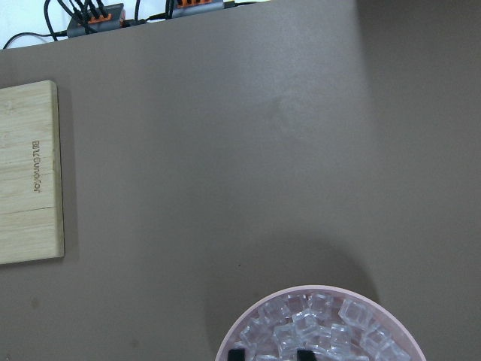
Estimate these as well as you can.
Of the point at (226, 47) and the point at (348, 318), the point at (348, 318) is higher.
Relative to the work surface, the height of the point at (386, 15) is 0.00 m.
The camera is 0.43 m above the work surface.
